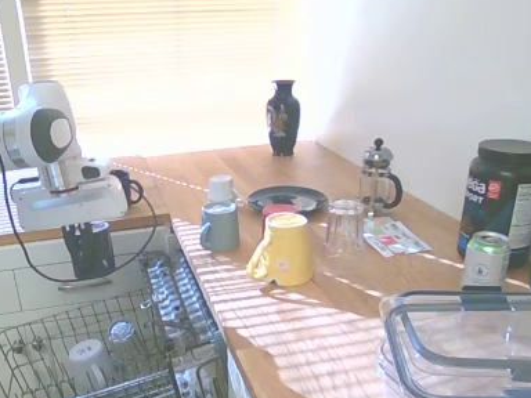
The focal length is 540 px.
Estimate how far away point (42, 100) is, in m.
0.874
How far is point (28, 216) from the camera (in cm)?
99.4
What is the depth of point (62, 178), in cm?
94.1
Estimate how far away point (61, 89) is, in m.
0.921
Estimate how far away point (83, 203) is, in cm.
98.0
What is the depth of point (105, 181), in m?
0.956
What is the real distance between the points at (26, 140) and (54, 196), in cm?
17.6
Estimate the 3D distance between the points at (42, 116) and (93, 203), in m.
0.199
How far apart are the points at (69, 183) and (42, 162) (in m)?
0.100
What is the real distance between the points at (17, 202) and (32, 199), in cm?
2.8
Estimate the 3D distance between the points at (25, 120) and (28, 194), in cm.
18.9
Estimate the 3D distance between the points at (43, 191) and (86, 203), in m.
0.079
